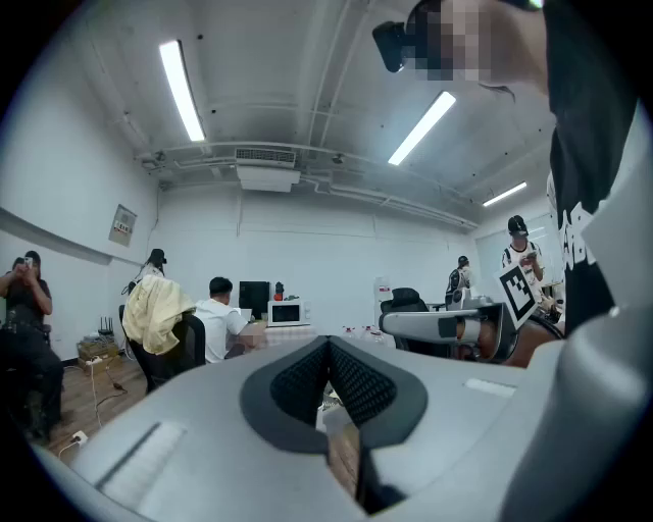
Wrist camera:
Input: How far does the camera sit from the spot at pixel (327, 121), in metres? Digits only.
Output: 1.760
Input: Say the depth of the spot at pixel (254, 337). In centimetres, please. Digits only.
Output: 104.3
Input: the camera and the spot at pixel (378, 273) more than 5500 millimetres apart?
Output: no
